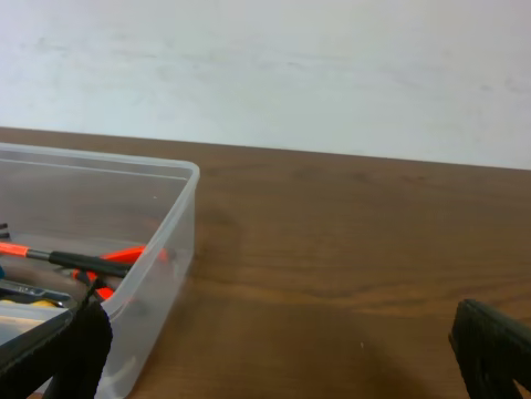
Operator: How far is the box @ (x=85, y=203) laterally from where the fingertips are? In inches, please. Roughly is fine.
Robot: 8 inches to the left.
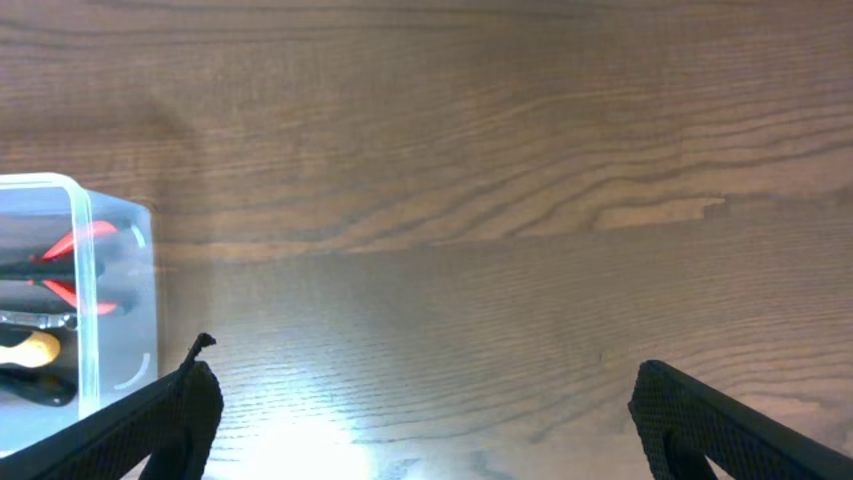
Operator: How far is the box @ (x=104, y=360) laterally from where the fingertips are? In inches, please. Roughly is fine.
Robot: 9 inches to the left.
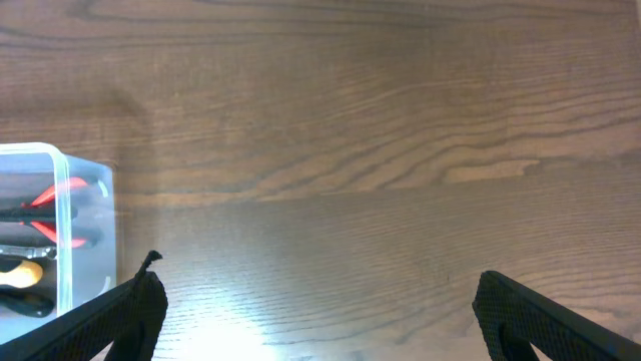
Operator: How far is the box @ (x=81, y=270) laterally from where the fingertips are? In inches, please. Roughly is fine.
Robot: 9 inches to the left.
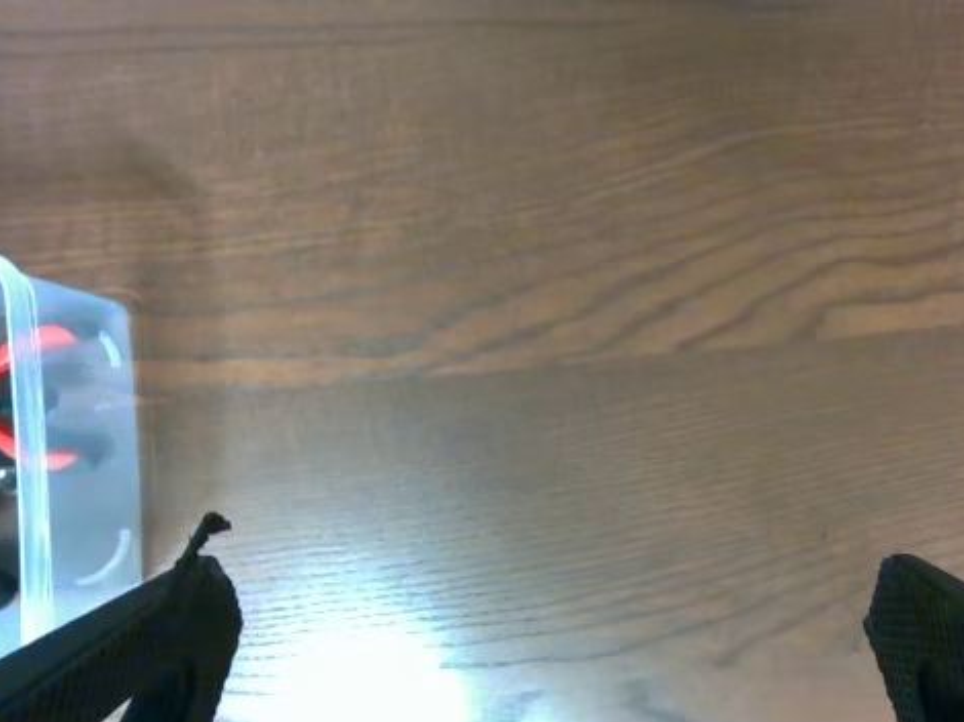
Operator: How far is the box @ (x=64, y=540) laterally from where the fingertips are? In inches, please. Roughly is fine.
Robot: 9 inches to the left.
